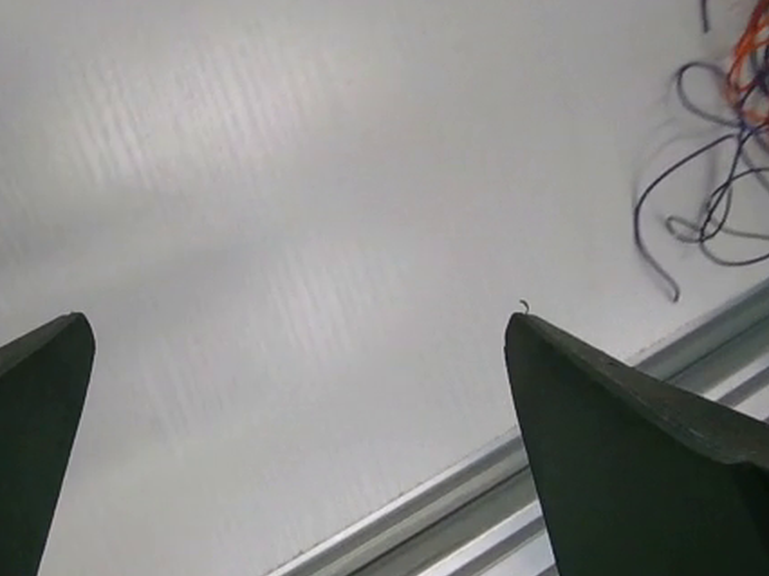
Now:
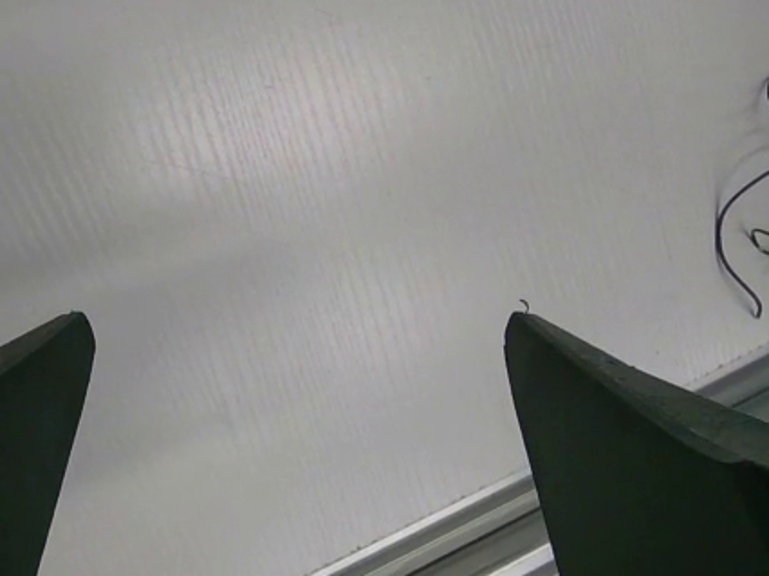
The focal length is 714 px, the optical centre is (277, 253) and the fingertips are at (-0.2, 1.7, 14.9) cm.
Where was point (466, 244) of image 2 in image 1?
[395, 241]
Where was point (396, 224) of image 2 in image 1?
[323, 226]
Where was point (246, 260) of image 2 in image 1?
[187, 264]
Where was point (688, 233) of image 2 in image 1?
[608, 223]
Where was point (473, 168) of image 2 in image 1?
[398, 168]
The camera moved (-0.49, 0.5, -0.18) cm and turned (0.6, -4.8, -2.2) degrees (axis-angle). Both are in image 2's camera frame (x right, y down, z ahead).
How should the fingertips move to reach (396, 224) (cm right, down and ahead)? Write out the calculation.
In image 1: (323, 226)
Lens distortion: small
Without the rotation = (323, 226) rotated by (-0.6, 4.8, 2.2) degrees = (384, 236)
Shift in x = 384 - 396 = -12 px
Pixels from centre = 384 - 277 = 107 px
Depth = (focal length * move right - pixels from centre * move ahead) / shift = (714 * (-0.49) - 107 * (-0.18)) / (-12) = (-349.86 - (-19.26)) / (-12) = -330.6 / (-12) = 27.6 cm
Right of the camera = (x - centre x) * depth / focal length = (396 - 277) * 27.6 / 714 = 4.6 cm
Down from the camera = (y - centre y) * depth / focal length = (224 - 253) * 27.6 / 714 = -1.1 cm
Offset = (right, down, depth) - fingertips = (4.6, -1.1, 27.6) - (-0.2, 1.7, 14.9) = (4.8, -2.8, 12.7) cm
Between the fingers? no
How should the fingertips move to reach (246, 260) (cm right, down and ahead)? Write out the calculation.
In image 1: (187, 264)
Lens distortion: small
Without the rotation = (187, 264) rotated by (-0.6, 4.8, 2.2) degrees = (247, 269)
Shift in y = 269 - 260 = 9 px, too small to triangulate
Depth by eye ≈ 26.4 cm
Right of the camera = (x - centre x) * depth / focal length = (246 - 277) * 26.4 / 714 = -1.1 cm
Down from the camera = (y - centre y) * depth / focal length = (260 - 253) * 26.4 / 714 = 0.3 cm
Offset = (right, down, depth) - fingertips = (-1.1, 0.3, 26.4) - (-0.2, 1.7, 14.9) = (-0.9, -1.4, 11.5) cm
Between the fingers? no
